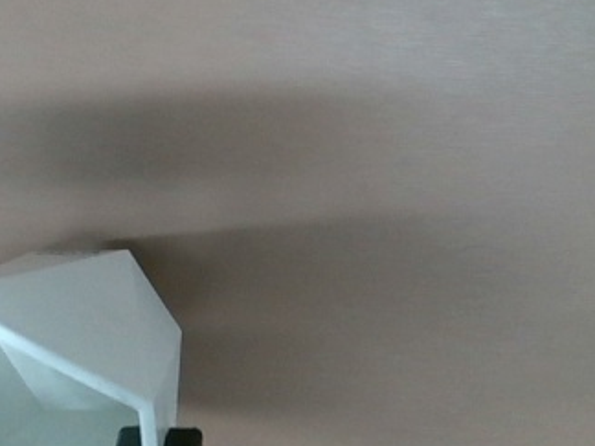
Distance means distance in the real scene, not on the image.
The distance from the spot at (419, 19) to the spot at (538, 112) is 1.8 inches.
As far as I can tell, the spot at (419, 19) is 8.8 inches from the camera.
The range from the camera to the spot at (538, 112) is 9.0 inches.
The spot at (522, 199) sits 9.2 inches from the camera.
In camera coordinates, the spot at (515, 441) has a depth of 9.9 inches.
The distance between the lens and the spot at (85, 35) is 9.0 inches.
